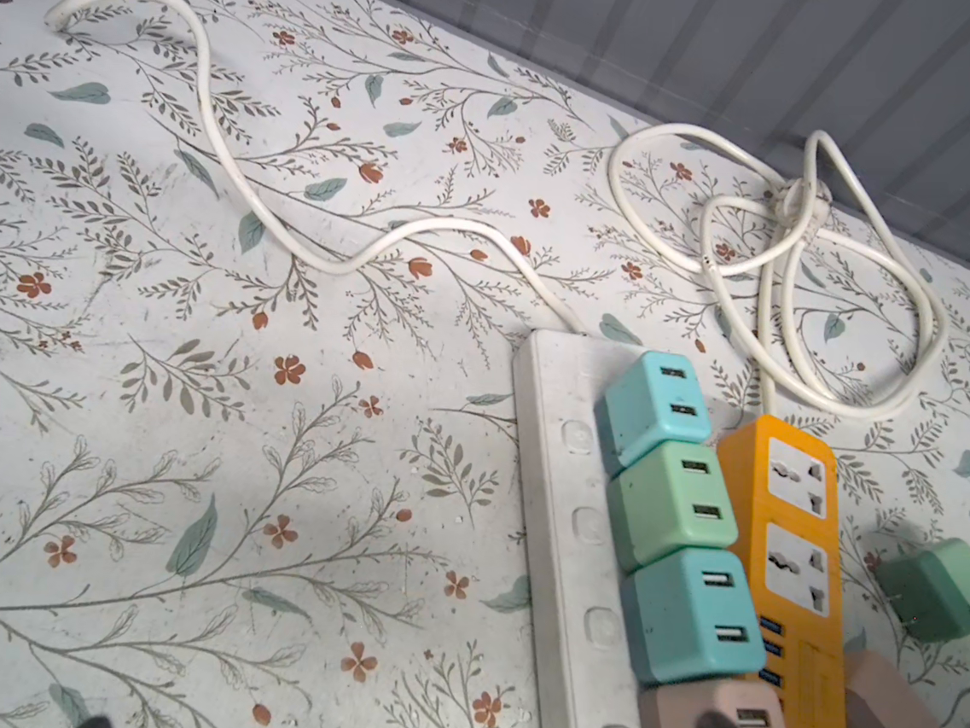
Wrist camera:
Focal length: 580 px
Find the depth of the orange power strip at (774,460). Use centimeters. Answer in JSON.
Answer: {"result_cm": 30.3}
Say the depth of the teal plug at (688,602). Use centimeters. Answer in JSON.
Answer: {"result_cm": 20.8}
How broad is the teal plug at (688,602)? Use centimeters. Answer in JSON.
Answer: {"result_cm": 4.7}
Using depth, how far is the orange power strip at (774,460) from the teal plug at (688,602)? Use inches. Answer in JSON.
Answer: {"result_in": 5.5}
